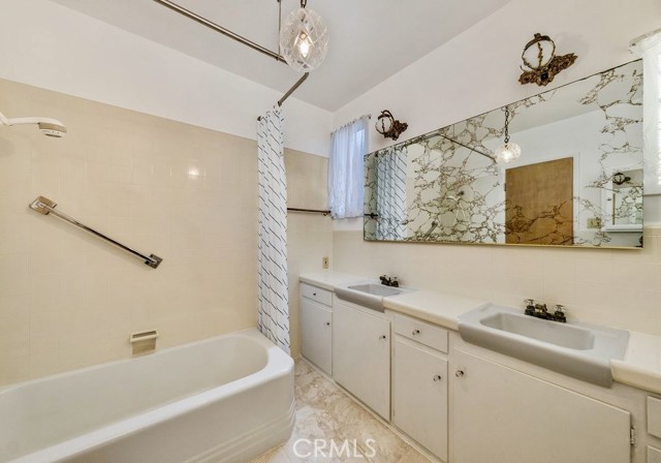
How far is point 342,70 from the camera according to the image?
203 centimetres

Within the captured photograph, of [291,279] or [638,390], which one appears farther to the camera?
[291,279]

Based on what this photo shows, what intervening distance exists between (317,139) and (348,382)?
7.64 feet

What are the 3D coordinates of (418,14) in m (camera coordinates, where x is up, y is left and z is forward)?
(1.37, -0.56, 1.51)

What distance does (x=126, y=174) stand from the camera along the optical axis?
5.33ft

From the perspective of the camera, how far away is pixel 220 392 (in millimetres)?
1258

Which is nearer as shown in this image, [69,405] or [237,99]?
[69,405]

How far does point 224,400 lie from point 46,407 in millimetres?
1052

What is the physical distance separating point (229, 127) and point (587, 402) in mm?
2615

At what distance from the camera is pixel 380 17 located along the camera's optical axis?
5.00ft

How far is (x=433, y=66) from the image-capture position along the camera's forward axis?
1.80 metres

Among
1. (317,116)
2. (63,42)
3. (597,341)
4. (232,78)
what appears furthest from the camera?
(317,116)

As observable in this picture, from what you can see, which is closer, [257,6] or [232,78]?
[257,6]

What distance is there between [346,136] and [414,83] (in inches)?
30.0

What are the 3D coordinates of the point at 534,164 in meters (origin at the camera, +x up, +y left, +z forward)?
(0.37, -1.13, 1.32)

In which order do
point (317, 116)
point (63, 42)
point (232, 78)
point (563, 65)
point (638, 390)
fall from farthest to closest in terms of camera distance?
point (317, 116), point (232, 78), point (63, 42), point (563, 65), point (638, 390)

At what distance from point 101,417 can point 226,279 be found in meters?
1.07

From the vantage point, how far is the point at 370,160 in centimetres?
230

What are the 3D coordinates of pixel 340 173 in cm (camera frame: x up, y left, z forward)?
(61, -10, 248)

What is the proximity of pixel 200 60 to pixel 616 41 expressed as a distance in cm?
254

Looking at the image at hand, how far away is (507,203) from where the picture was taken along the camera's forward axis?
1.42 meters

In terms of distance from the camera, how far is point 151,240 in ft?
5.63

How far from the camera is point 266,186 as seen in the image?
1925mm
